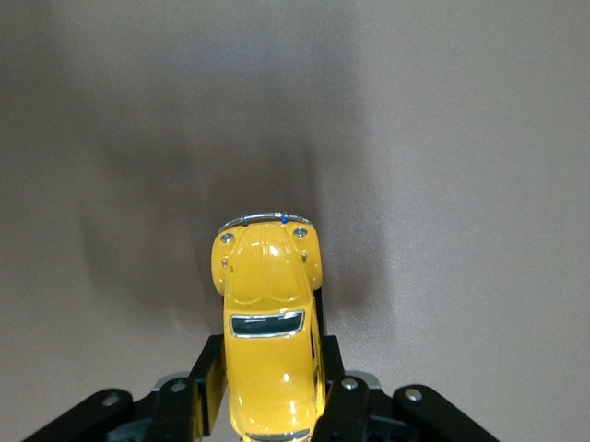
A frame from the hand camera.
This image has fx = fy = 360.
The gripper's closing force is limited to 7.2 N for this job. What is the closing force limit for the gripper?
7.2 N
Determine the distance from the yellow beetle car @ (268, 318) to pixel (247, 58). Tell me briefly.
About 0.108 metres apart.
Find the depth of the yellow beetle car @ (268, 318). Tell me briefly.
Looks like 0.126 metres.
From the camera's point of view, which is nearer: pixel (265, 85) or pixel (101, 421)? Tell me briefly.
The nearer one is pixel (101, 421).
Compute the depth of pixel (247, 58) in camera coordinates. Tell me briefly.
Estimated at 0.153 metres.
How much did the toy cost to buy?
I can't tell its price from a photo.
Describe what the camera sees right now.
A yellow toy car with a rounded, classic shape sits between two black gripper fingers. Behind it is a plain grey surface with soft, dark shadows. Nothing else is lying on the surface.
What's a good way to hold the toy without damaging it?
Grip it gently by the sides of its body, avoiding pressure on the windows and bumpers.
